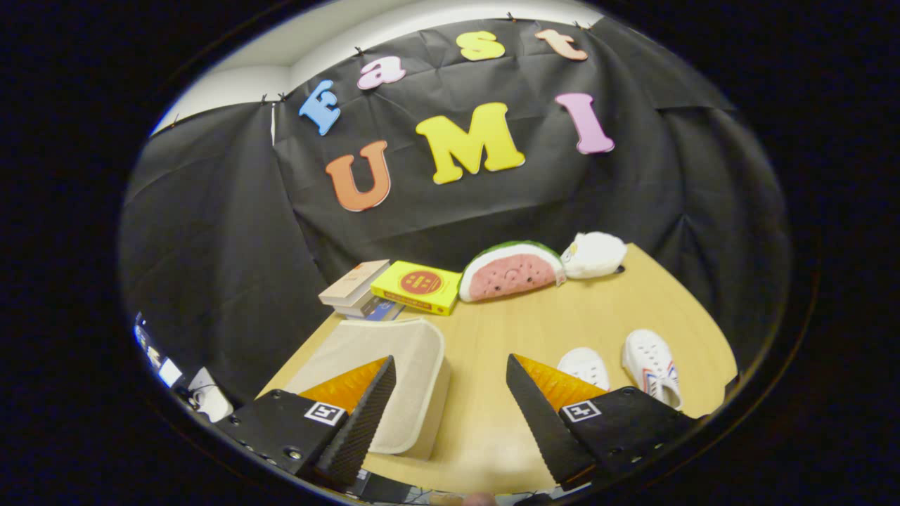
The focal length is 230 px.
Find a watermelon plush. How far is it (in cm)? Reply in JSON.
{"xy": [517, 266], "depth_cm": 59.9}
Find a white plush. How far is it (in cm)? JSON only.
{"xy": [592, 257], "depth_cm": 53.7}
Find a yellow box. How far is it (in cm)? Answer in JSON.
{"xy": [417, 285], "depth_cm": 67.8}
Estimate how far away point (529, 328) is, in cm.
47.6
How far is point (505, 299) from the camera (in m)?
0.627
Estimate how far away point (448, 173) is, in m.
0.841
